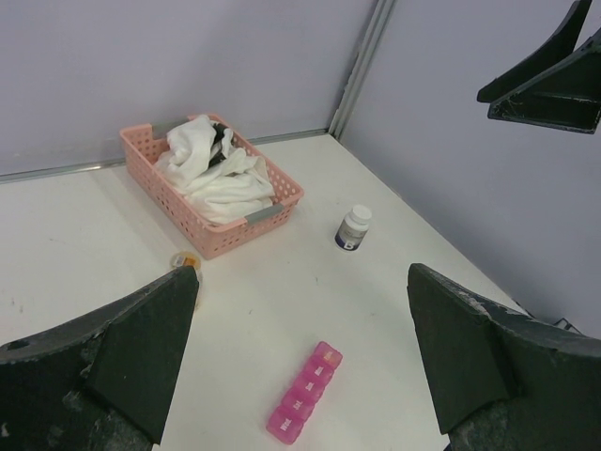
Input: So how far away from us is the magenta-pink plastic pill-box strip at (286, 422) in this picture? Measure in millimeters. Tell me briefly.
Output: It's roughly 437 mm from the lens.
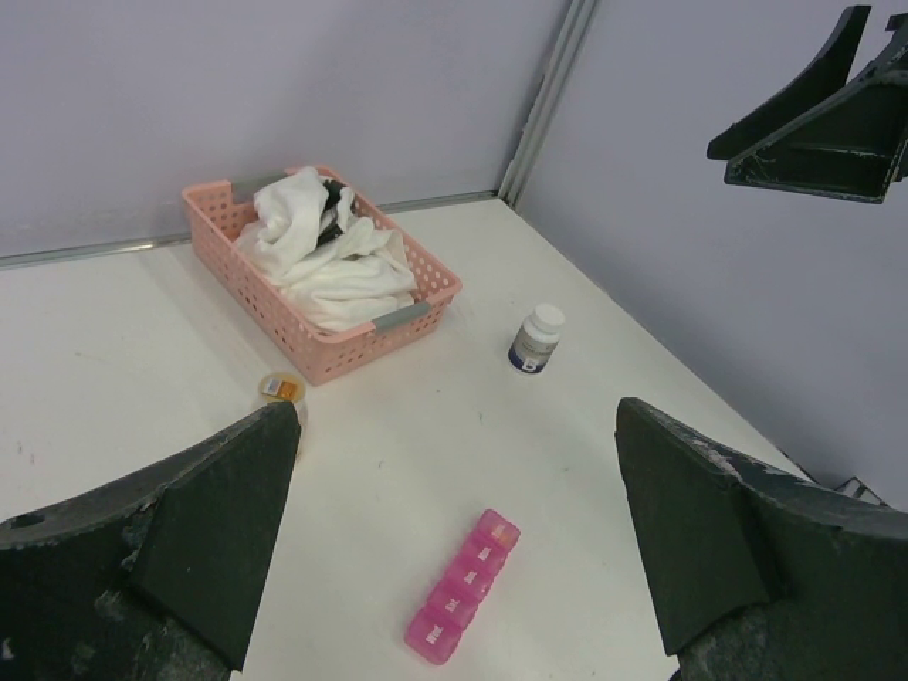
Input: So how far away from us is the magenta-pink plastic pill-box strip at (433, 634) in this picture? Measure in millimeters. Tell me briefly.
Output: It's roughly 431 mm from the lens.
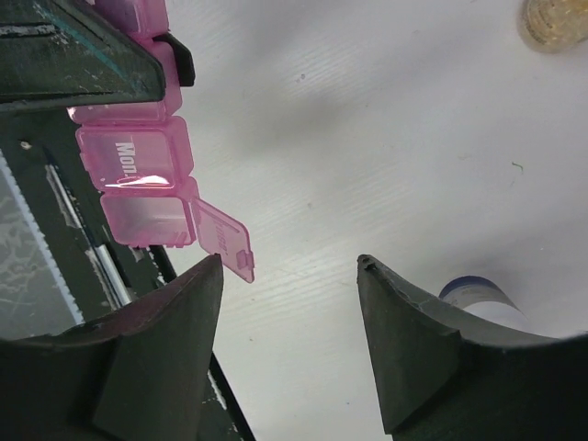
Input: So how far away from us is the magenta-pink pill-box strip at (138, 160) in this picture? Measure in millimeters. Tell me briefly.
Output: It's roughly 140 mm from the lens.
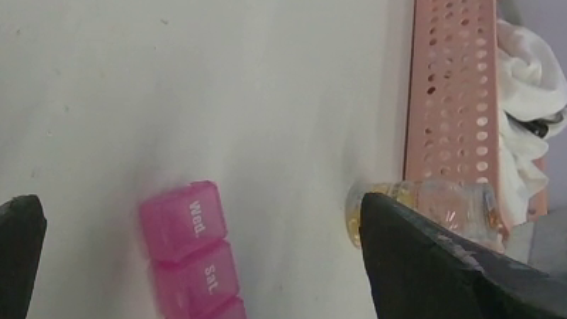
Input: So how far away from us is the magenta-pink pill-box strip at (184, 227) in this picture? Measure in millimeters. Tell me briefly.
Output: It's roughly 239 mm from the lens.
